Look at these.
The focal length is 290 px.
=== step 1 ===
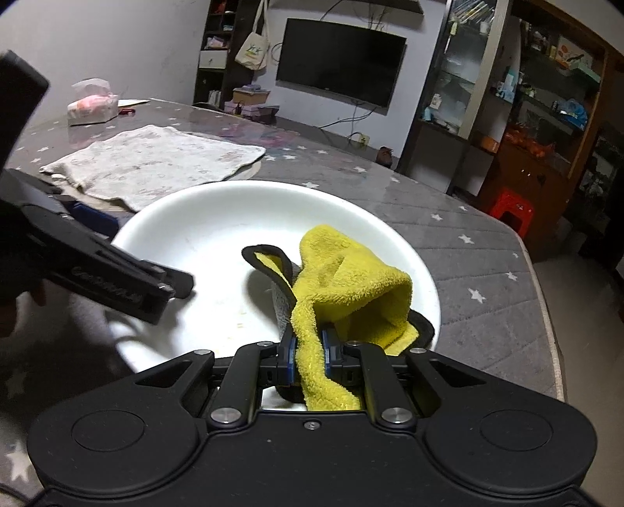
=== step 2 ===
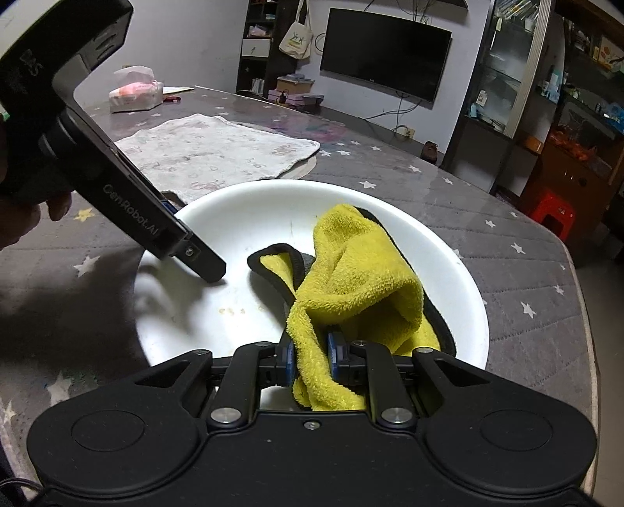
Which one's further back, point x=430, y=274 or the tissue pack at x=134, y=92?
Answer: the tissue pack at x=134, y=92
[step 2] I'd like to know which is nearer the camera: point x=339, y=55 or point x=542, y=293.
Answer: point x=542, y=293
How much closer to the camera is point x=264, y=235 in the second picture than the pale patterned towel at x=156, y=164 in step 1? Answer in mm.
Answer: 117 millimetres
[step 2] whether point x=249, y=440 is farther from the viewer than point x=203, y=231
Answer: nope
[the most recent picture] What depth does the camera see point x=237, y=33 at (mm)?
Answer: 1978 millimetres
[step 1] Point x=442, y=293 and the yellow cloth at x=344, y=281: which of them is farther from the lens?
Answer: point x=442, y=293
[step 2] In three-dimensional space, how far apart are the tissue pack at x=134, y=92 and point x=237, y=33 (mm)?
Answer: 2238 millimetres
